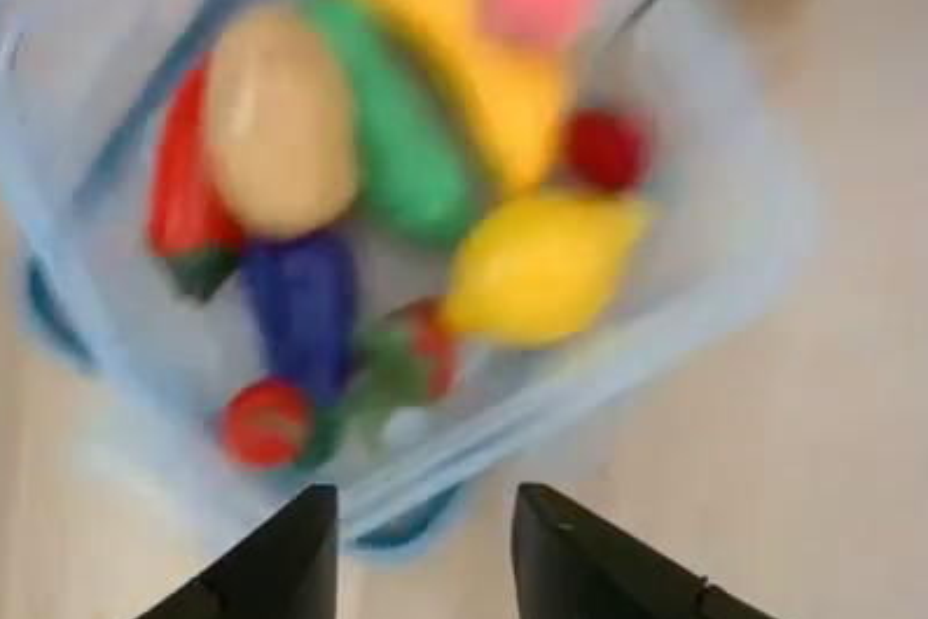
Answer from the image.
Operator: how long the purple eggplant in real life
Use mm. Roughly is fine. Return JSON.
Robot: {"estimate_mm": 46}
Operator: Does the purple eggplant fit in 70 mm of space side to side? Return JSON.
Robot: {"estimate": true}
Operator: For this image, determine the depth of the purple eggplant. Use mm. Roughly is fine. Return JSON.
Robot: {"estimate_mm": 208}
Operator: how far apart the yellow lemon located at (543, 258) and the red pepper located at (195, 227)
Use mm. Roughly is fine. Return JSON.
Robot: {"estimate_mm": 97}
